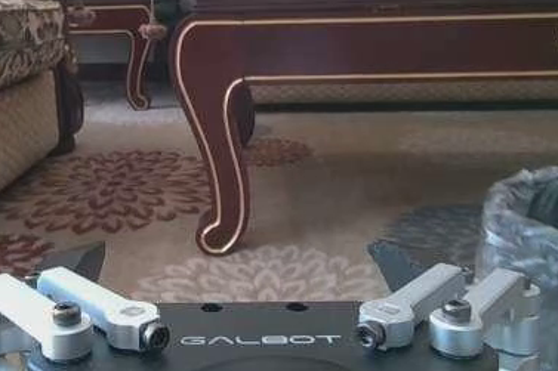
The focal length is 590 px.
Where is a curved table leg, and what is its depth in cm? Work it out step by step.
Pixel: (206, 74)
Edges: (201, 28), (232, 248)
Size in pixels = sqrt((232 - 201)^2 + (248 - 28)^2) = 222 px
True size ≈ 38.6 cm
Distance = focal length * true size / size in pixels = 590 * 38.6 / 222 = 102.6 cm
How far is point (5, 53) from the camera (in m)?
1.121
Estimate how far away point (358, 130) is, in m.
1.886
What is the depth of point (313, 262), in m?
0.991
